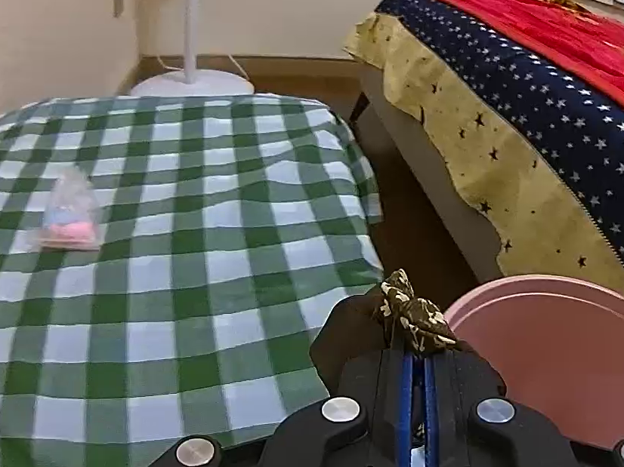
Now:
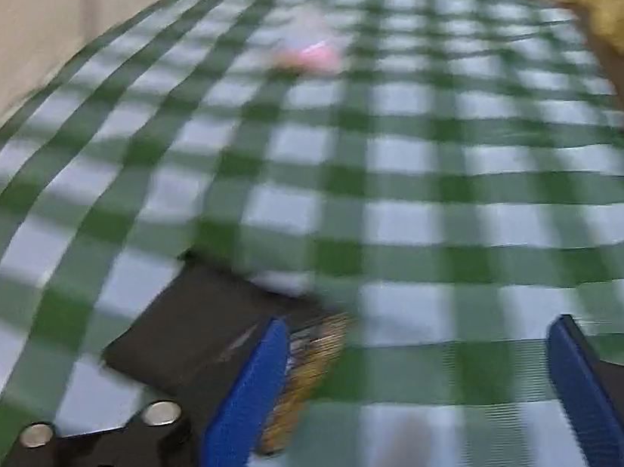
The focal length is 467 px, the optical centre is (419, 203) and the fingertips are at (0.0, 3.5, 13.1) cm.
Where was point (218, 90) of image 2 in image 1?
[0, 285]
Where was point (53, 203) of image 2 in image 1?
out of view
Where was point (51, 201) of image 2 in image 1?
out of view
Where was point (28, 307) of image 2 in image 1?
out of view
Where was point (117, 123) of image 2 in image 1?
out of view
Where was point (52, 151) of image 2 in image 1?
out of view
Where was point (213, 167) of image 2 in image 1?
[3, 380]
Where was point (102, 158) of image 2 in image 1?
out of view
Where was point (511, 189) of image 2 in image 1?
[244, 364]
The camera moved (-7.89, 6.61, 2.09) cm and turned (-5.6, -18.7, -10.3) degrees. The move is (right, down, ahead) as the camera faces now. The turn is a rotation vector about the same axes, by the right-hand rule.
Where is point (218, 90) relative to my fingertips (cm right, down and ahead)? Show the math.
Match in image 1: (0, 285)
Lens distortion: too large to triangulate
Depth ≈ 30.2 cm
Right of the camera ≈ -14.2 cm
Down from the camera ≈ -8.0 cm
From the fingertips = (right, down, depth) - fingertips = (-14.2, -8.0, 30.2) - (0.0, 3.5, 13.1) = (-14.2, -11.5, 17.1) cm
Would the fingertips close on that exact spot? no
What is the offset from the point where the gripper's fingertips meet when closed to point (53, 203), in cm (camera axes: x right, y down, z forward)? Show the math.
Match in image 1: out of view, so can't triangulate
Depth ≈ 19.0 cm
Right of the camera ≈ -19.3 cm
Down from the camera ≈ 0.0 cm
From the fingertips = (right, down, depth) - fingertips = (-19.3, 0.0, 19.0) - (0.0, 3.5, 13.1) = (-19.3, -3.5, 5.9) cm
Would the fingertips close on that exact spot? no
